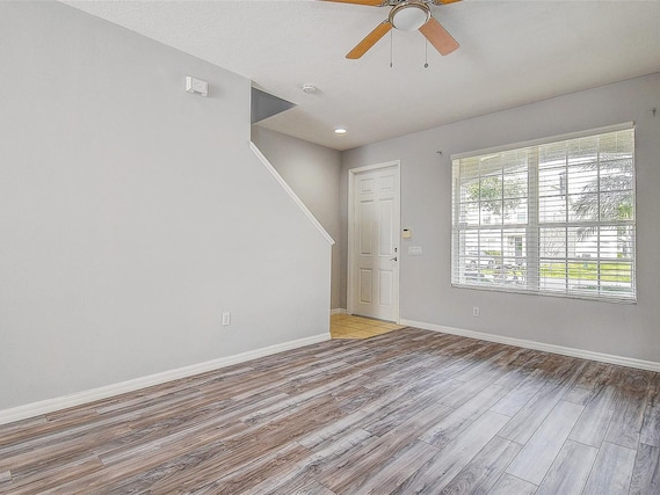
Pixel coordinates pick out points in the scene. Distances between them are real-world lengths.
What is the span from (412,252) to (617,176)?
95.8 inches

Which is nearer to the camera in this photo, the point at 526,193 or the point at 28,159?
the point at 28,159

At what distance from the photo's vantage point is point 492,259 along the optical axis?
432 cm

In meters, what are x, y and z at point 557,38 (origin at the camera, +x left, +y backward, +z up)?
(-1.79, -2.76, 1.64)

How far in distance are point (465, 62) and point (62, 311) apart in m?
3.75

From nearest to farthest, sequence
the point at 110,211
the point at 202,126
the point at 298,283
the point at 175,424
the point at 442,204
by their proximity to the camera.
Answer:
the point at 175,424 < the point at 110,211 < the point at 202,126 < the point at 298,283 < the point at 442,204

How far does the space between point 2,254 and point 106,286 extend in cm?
62

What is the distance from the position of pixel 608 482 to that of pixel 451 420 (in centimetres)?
82

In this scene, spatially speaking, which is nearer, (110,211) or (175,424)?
(175,424)

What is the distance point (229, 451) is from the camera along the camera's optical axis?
1.95 meters

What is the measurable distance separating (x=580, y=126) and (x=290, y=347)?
3.86 meters

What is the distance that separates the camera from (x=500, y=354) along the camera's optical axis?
376cm

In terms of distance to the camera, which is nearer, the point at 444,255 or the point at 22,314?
the point at 22,314

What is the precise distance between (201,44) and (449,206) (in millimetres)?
3374

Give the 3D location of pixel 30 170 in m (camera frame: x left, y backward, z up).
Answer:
(1.97, -2.34, 0.50)

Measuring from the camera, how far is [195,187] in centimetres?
315

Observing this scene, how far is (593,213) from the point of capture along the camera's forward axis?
11.7 feet

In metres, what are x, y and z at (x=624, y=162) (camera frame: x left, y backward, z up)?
(-2.88, -3.43, 0.83)

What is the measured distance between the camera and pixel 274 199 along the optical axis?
3.73 meters

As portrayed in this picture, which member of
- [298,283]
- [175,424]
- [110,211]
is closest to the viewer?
[175,424]

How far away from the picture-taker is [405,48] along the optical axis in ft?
9.58

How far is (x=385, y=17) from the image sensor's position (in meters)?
2.58

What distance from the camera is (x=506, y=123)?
4193mm
